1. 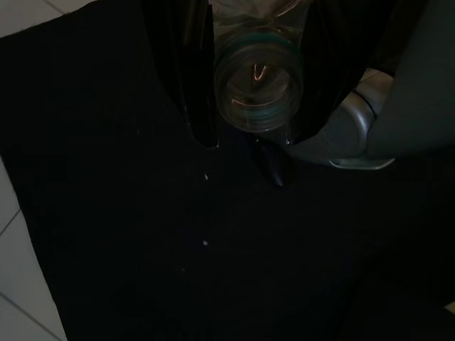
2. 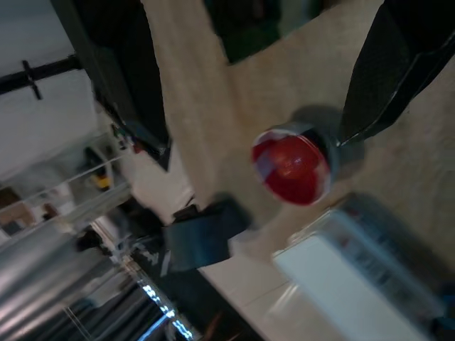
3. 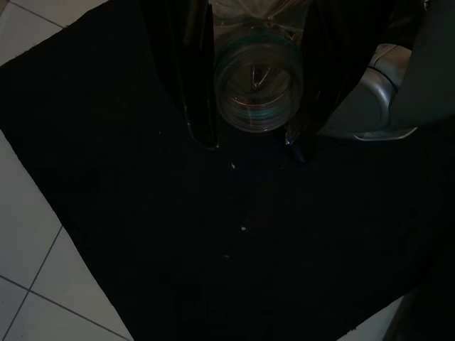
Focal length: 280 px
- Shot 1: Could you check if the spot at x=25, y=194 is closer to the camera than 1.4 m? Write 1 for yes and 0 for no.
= 1
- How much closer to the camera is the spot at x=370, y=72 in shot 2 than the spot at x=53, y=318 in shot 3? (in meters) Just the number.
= 0.540
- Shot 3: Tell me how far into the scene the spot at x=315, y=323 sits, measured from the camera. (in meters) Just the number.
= 0.640
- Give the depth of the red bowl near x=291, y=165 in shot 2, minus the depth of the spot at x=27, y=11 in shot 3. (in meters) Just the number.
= -0.240
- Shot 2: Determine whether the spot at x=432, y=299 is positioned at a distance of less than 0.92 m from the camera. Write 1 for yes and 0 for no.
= 1
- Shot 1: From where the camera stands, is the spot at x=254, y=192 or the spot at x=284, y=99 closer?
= spot at x=284, y=99
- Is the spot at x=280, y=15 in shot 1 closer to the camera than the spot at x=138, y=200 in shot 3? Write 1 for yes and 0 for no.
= 1
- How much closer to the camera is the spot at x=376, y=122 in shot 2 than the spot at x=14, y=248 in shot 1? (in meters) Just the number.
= 0.515
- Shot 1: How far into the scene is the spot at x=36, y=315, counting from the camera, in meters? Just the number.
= 0.587
